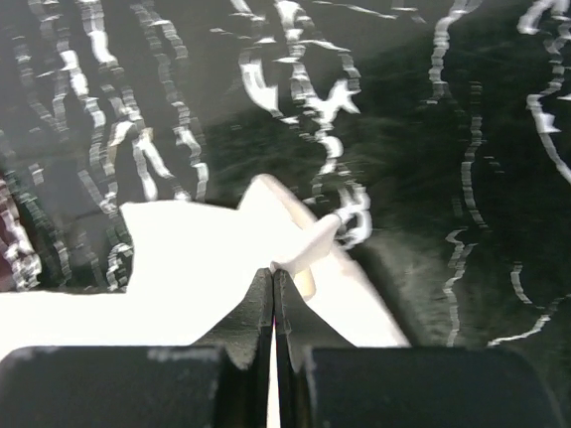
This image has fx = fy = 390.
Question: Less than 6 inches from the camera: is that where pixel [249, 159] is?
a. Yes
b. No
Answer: b

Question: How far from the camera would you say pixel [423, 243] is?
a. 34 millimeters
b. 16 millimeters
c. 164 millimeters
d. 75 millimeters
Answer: c

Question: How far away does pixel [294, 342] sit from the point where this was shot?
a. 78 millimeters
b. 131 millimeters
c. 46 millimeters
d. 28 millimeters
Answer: a

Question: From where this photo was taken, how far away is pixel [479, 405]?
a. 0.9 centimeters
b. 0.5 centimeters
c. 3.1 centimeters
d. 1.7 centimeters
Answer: c

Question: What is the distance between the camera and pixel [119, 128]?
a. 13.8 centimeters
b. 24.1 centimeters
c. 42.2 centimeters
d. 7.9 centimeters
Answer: b

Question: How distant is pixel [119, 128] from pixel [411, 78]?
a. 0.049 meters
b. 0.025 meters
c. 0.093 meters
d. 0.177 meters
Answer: d

